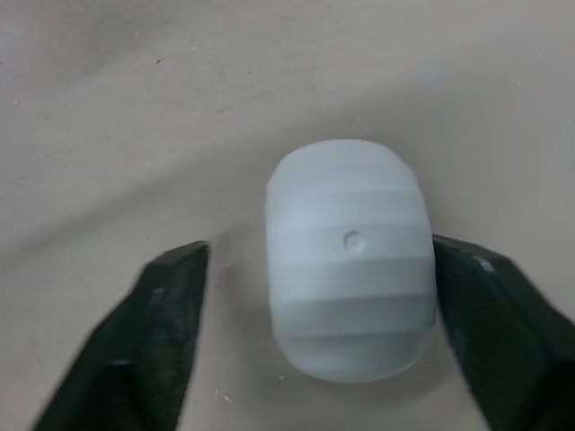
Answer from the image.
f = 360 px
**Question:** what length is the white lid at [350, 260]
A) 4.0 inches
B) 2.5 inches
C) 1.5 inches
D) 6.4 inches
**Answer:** B)

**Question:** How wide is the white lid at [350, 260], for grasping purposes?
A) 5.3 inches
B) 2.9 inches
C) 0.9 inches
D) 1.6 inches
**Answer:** D)

